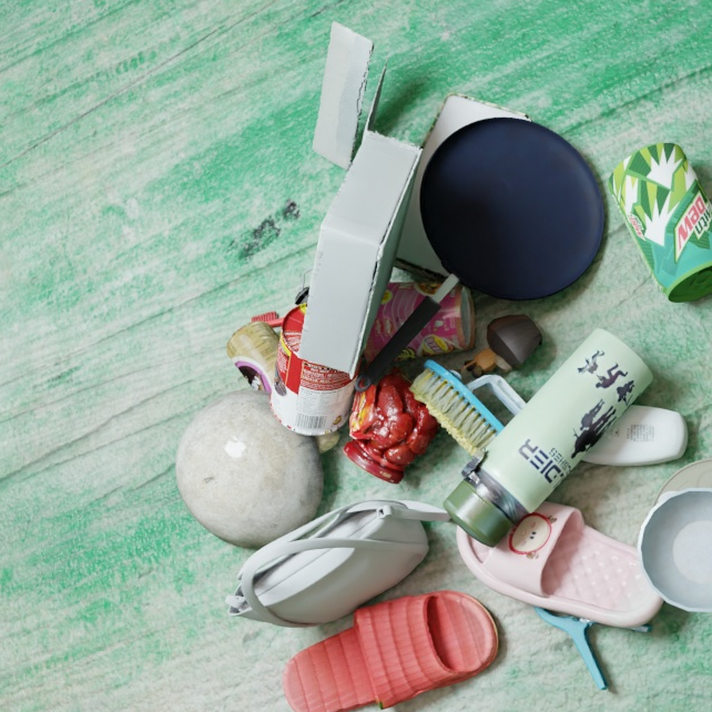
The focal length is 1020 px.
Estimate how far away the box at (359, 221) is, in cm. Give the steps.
Opposite edges: (368, 39), (328, 368)
Real span across the view: about 33.2 cm
Span in pixels = sqrt((368 - 328)^2 + (368 - 39)^2) = 331 px
Distance from the camera = focal length * real span / span in pixels = 1020 * 33.2 / 331 = 102.3 cm
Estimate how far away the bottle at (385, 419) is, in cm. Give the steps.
Opposite edges: (409, 381), (346, 455)
Real span across the view: about 10.2 cm
Span in pixels = sqrt((409 - 346)^2 + (455 - 381)^2) = 97 px
Distance from the camera = focal length * real span / span in pixels = 1020 * 10.2 / 97 = 107.3 cm
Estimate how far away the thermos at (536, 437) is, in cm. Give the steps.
Opposite edges: (631, 350), (463, 529)
Real span across the view: about 23.6 cm
Span in pixels = sqrt((631 - 463)^2 + (529 - 350)^2) = 245 px
Distance from the camera = focal length * real span / span in pixels = 1020 * 23.6 / 245 = 98.3 cm
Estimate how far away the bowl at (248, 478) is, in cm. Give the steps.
Opposite edges: (250, 390), (250, 548)
Real span across the view: about 17.1 cm
Span in pixels = 548 - 390 = 158 px
Distance from the camera = focal length * real span / span in pixels = 1020 * 17.1 / 158 = 110.4 cm
